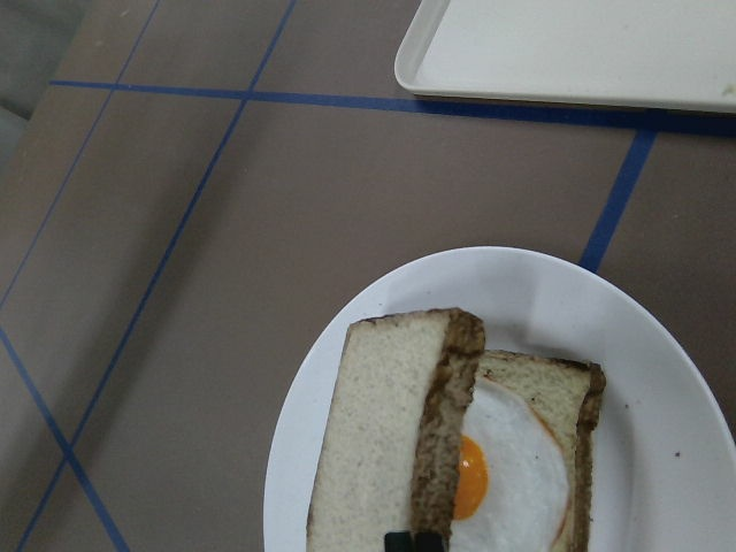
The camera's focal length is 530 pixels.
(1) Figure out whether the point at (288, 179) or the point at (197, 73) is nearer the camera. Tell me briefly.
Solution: The point at (288, 179) is closer to the camera.
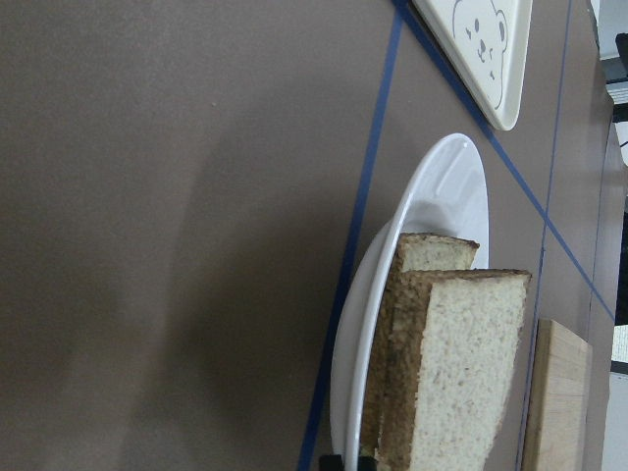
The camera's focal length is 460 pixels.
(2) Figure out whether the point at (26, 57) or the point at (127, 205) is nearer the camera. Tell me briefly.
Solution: The point at (26, 57) is closer to the camera.
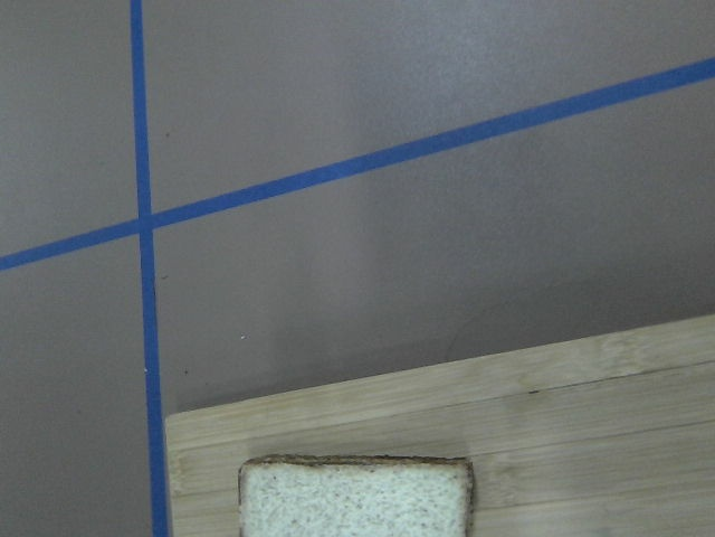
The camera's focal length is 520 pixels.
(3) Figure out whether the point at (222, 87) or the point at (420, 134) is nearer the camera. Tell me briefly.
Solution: The point at (420, 134) is closer to the camera.
